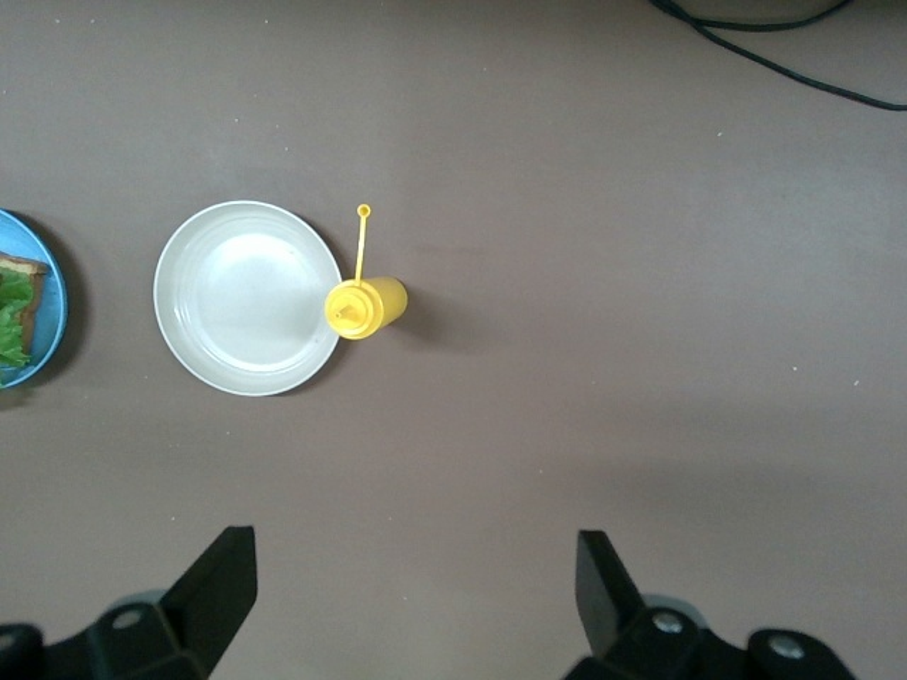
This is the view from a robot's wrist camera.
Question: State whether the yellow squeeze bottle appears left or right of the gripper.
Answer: left

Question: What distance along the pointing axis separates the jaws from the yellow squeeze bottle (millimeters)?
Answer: approx. 270 mm

